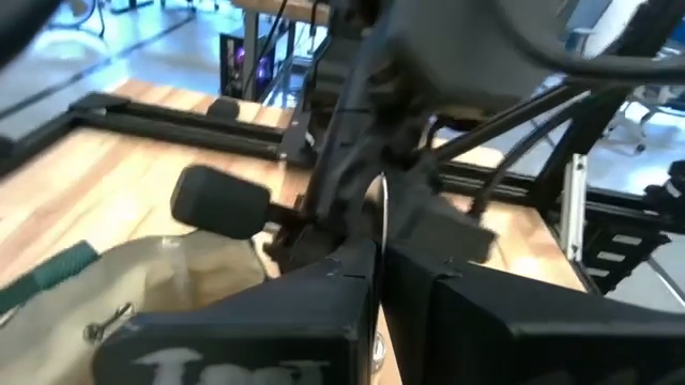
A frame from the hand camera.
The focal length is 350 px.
camera distance difference the surface at (663, 96) vs the surface at (303, 138) (inches) ... 100.2
camera distance difference the surface at (66, 70) vs the surface at (534, 209) (inches) ... 74.6
camera distance difference the surface at (589, 242) vs the surface at (423, 141) (inches) ... 15.5
the surface at (329, 198) range from camera (inches) ... 6.8
real distance the surface at (534, 209) to the surface at (303, 138) (inches) ... 15.3
